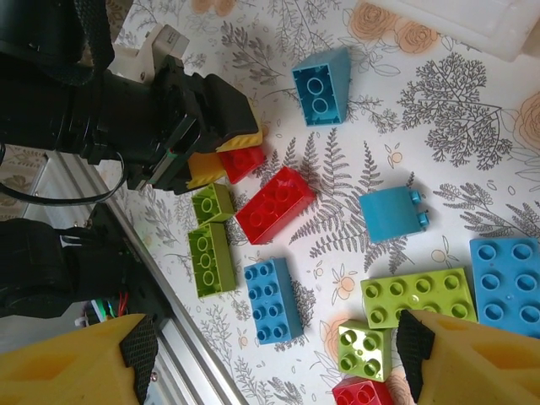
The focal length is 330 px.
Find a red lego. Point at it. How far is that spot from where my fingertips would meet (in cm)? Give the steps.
Where the fingertips would meet: at (276, 327), depth ≈ 9.3 cm
Red lego: at (285, 196), depth ≈ 26.5 cm
Forward = object depth - fingertip depth = 26.5 - 9.3 = 17.2 cm
Right of the fingertips ≈ 0.9 cm
Down from the fingertips ≈ -4.0 cm
Straight-line distance = √(forward² + right² + down²) = √(17.2² + 0.9² + (-4.0)²) = 17.7 cm
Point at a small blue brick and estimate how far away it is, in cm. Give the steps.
Location: (276, 316)
Edge pixels: (263, 263), (282, 341)
Apparent size = √((282 - 263)² + (341 - 263)²) = 80 px
True size ≈ 6.2 cm
Distance from the camera = focal length × true size / apparent size = 330 × 6.2 / 80 = 25.6 cm
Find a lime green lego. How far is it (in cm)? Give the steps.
Location: (440, 291)
Edge pixels: (365, 308), (470, 294)
Apparent size = √((470 - 365)² + (308 - 294)²) = 106 px
True size ≈ 6.3 cm
Distance from the camera = focal length × true size / apparent size = 330 × 6.3 / 106 = 19.6 cm
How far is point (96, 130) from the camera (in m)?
0.196
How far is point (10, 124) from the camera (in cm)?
17.1
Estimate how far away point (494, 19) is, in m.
0.174
